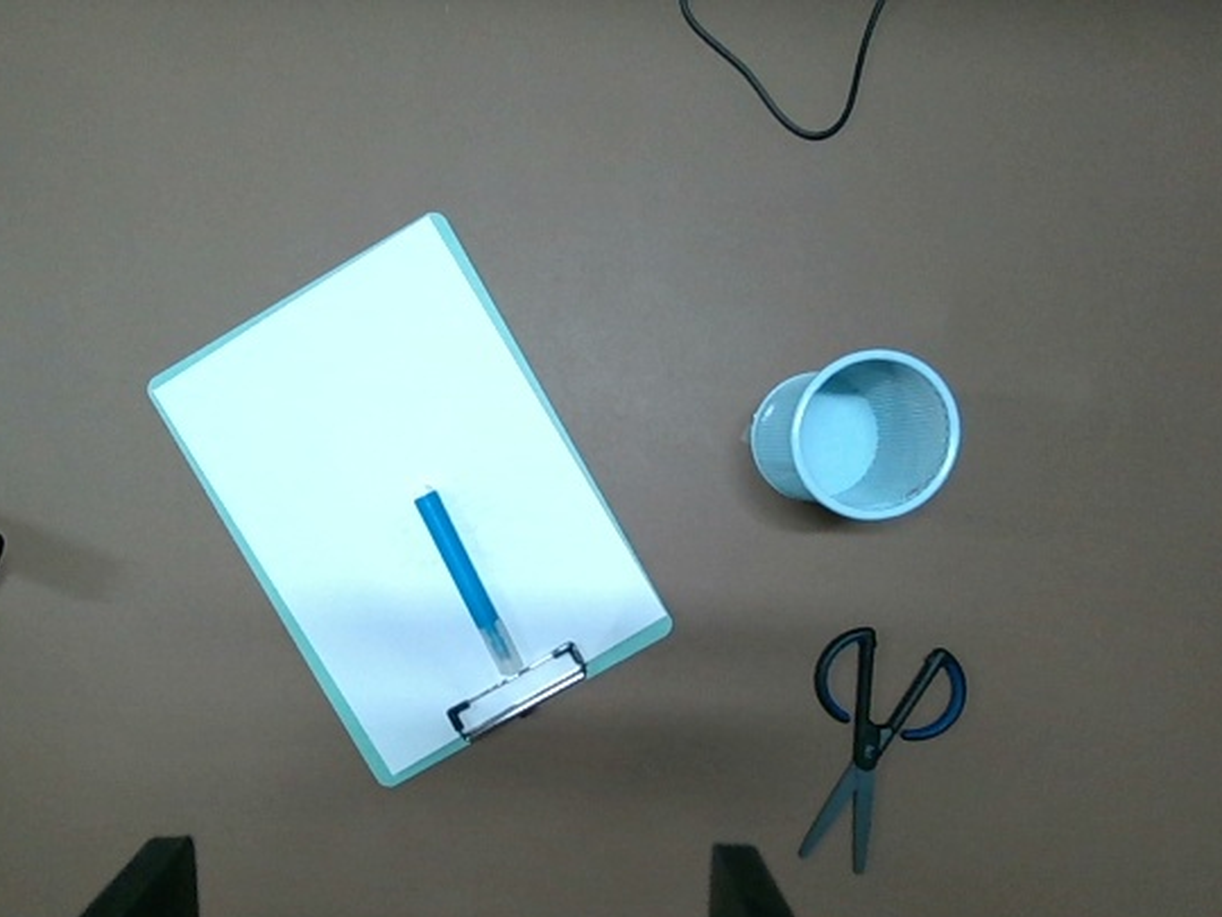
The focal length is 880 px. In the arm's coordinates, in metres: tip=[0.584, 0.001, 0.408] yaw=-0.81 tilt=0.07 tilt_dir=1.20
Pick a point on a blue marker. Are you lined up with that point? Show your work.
Blue marker: at (460, 571)
Spot straight below the gripper: (515, 606)
Offset right in the picture ≈ -0.035 m
Offset up in the picture ≈ 0.025 m
Picture right, in the arm's axes = (cos(yaw), sin(yaw)) = (cos(-0.81), sin(-0.81)) = (0.689, -0.724)
Picture up, in the arm's axes = (-sin(yaw), cos(yaw)) = (0.724, 0.689)
Move = offset right × picture right + offset up × picture up = -0.035 × (0.689, -0.724) + 0.025 × (0.724, 0.689) = (-0.006, 0.043) m
Goal = tip + move = (0.584, 0.001) + (-0.006, 0.043) = (0.578, 0.044) m
Distance to move = √((-0.006)² + 0.043²) = 0.043 m
Lined up (within 0.02 m)? 0.043 ≥ 0.02, so no
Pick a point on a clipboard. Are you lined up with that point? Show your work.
Clipboard: at (322, 420)
Spot straight below the gripper: (515, 606)
Offset right in the picture ≈ -0.123 m
Offset up in the picture ≈ 0.124 m
Picture right, in the arm's axes = (cos(yaw), sin(yaw)) = (cos(-0.81), sin(-0.81)) = (0.689, -0.724)
Picture up, in the arm's axes = (-sin(yaw), cos(yaw)) = (0.724, 0.689)
Move = offset right × picture right + offset up × picture up = -0.123 × (0.689, -0.724) + 0.124 × (0.724, 0.689) = (0.005, 0.174) m
Goal = tip + move = (0.584, 0.001) + (0.005, 0.174) = (0.589, 0.175) m
Distance to move = √(0.005² + 0.174²) = 0.174 m
Lined up (within 0.02 m)? 0.174 ≥ 0.02, so no
